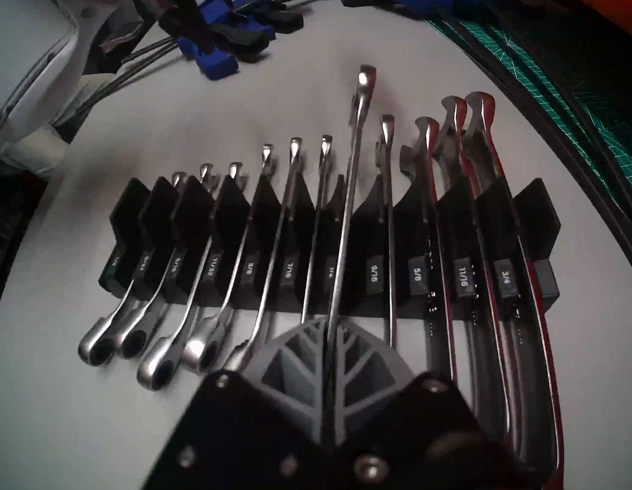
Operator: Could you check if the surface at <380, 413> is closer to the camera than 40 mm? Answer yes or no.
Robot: No.
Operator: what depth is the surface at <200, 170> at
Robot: The camera is 20.4 cm from the surface at <200, 170>.
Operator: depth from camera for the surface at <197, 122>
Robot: Roughly 24.5 cm from the viewpoint.
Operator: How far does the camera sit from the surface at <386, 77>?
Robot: 25.2 cm or so.
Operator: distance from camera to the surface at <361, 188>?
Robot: Maybe 18.2 cm.
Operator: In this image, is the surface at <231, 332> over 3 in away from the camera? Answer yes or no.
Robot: Yes.
